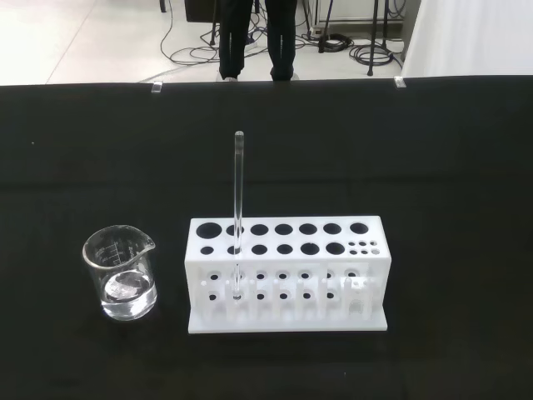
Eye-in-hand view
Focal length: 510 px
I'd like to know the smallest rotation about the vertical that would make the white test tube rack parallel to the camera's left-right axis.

About 1°

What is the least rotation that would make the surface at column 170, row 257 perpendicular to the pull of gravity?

About 0°

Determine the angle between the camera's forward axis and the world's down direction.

About 50°

